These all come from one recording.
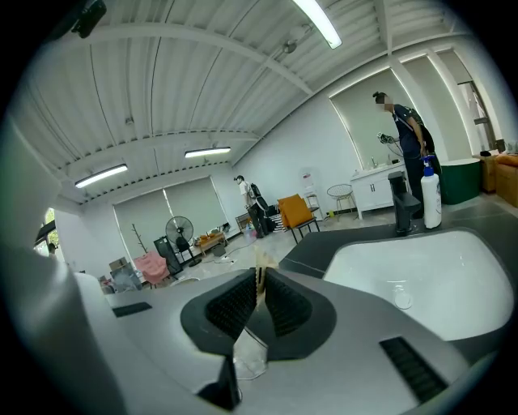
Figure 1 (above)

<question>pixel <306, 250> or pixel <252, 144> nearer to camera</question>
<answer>Pixel <306, 250> sits closer.</answer>
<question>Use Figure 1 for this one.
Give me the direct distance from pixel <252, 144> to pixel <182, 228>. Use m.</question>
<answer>Roughly 3.45 metres.</answer>
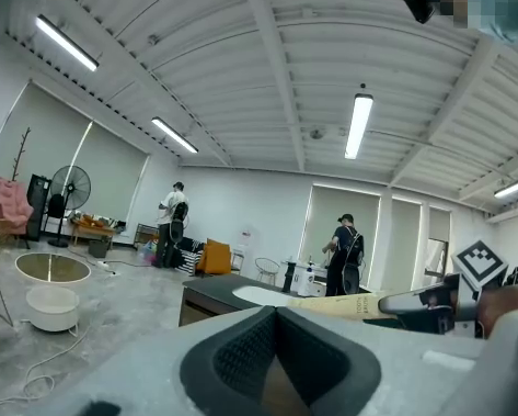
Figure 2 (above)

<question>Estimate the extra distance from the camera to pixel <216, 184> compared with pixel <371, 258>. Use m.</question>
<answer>Roughly 1.69 metres farther from the camera.</answer>
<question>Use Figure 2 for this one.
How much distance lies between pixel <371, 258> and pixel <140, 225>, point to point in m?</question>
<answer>It comes to 5.92 metres.</answer>
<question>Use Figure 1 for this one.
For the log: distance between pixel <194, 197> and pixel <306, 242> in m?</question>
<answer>Estimated: 4.53 metres.</answer>
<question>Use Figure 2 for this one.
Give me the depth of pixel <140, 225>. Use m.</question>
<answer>About 4.22 metres.</answer>
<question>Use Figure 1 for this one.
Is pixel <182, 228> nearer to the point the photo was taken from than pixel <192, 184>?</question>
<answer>Yes</answer>
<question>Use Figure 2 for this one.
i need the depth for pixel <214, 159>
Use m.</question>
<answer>Approximately 4.72 metres.</answer>
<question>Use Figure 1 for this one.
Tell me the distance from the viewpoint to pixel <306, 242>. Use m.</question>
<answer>Roughly 0.55 metres.</answer>
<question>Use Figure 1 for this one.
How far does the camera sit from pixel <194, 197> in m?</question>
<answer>It's roughly 4.15 metres from the lens.</answer>
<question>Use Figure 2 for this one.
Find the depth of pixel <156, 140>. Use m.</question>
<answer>Roughly 4.33 metres.</answer>
